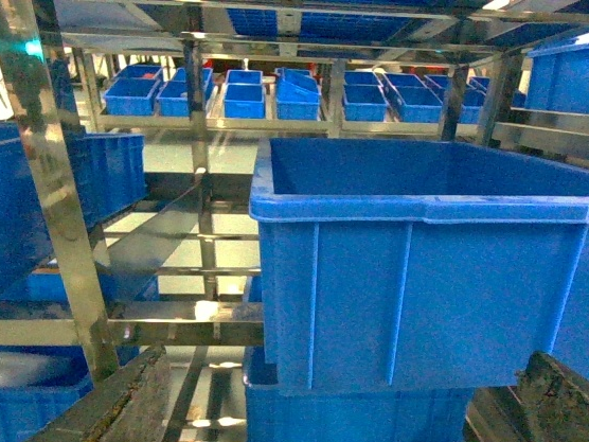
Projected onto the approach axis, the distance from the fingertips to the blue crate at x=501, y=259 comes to 0.20 meters.
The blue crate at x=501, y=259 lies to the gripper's right.
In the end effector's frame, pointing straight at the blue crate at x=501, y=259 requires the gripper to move down.
